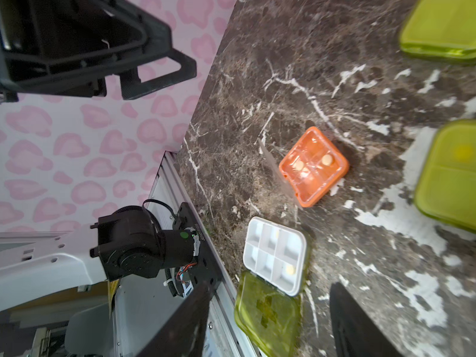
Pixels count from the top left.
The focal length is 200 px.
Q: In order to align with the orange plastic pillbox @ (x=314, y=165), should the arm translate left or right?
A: right
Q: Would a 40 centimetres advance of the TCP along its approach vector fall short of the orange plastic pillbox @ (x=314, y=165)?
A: nope
